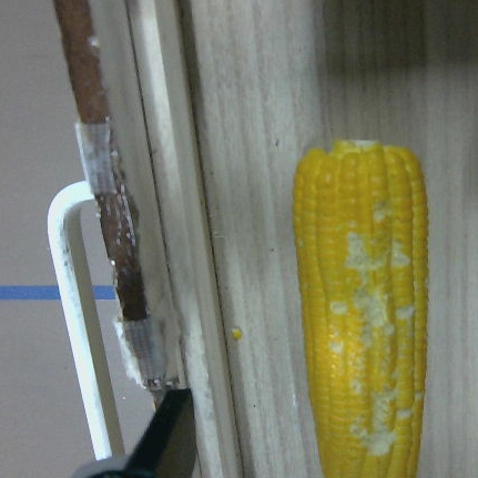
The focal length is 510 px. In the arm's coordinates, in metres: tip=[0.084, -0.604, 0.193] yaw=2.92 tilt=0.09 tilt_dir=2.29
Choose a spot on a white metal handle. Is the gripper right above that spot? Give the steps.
White metal handle: at (63, 216)
Where the gripper would land: (331, 341)
Offset right in the picture ≈ -0.098 m
Offset up in the picture ≈ 0.053 m
Picture right, in the arm's axes = (cos(yaw), sin(yaw)) = (cos(2.92), sin(2.92)) = (-0.976, 0.220)
Picture up, in the arm's axes = (-sin(yaw), cos(yaw)) = (-0.220, -0.976)
Move = offset right × picture right + offset up × picture up = -0.098 × (-0.976, 0.220) + 0.053 × (-0.220, -0.976) = (0.084, -0.073) m
Target = tip + move = (0.084, -0.604) + (0.084, -0.073) = (0.168, -0.677) m
Length of the move = √(0.084² + (-0.073)²) = 0.111 m
Lined up (within 0.02 m)? 0.111 ≥ 0.02, so no
